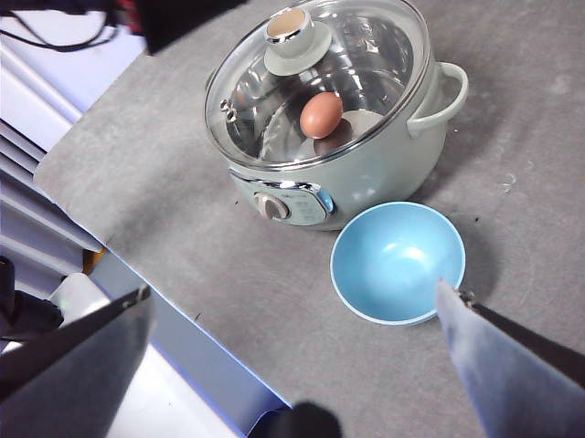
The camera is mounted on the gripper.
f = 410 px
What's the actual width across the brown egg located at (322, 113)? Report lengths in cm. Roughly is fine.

approximately 4 centimetres

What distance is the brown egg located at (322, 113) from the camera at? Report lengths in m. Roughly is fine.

approximately 0.45 metres

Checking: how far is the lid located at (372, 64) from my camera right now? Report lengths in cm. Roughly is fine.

approximately 46 centimetres

